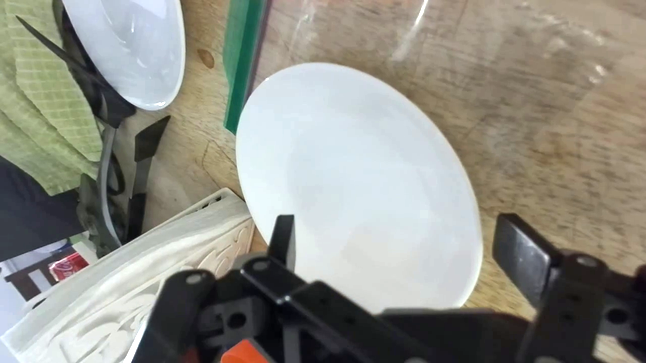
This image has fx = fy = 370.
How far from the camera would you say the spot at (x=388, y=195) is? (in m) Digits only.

0.208

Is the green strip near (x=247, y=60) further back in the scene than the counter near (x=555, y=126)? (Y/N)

Y

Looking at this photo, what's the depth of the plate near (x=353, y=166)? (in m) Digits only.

0.215

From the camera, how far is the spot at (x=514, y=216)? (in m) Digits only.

0.150

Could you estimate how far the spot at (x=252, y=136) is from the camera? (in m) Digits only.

0.244

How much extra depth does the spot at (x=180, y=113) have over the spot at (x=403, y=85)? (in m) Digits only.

0.141

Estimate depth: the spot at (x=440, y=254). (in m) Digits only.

0.195

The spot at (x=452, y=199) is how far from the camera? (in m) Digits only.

0.173

